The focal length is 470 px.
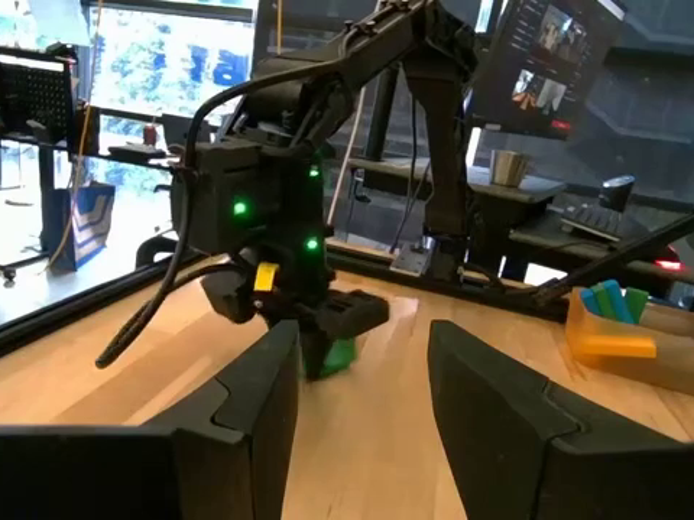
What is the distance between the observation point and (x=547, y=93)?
4.221 feet

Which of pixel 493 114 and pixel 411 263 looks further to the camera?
pixel 493 114

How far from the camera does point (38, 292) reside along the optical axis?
245.9 cm

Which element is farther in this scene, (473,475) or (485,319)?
(485,319)

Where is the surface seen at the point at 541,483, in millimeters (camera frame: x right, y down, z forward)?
(25, 29, 63)

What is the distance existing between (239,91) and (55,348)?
0.975 feet

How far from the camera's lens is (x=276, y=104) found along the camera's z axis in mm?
357

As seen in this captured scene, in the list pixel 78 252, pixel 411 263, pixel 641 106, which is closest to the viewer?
pixel 411 263

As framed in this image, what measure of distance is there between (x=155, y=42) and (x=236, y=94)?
3.67m

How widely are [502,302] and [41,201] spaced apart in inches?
117.14

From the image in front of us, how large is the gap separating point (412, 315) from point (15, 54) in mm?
2442

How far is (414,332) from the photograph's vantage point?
599 mm

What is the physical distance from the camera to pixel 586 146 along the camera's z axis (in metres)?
3.30

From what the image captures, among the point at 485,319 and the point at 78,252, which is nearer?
the point at 485,319

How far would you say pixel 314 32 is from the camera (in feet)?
10.97

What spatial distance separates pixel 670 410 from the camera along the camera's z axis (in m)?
0.52

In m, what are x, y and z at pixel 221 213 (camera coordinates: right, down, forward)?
(-0.086, -0.032, 0.315)

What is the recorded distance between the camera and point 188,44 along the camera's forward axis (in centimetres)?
340.3

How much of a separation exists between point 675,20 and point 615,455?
396.5cm

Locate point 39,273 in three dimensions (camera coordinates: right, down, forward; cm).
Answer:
(-186.7, 8.3, 267.7)

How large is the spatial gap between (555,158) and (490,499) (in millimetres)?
3611

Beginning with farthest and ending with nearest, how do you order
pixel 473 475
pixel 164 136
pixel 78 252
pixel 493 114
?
pixel 78 252, pixel 164 136, pixel 493 114, pixel 473 475

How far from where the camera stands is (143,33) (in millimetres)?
3397
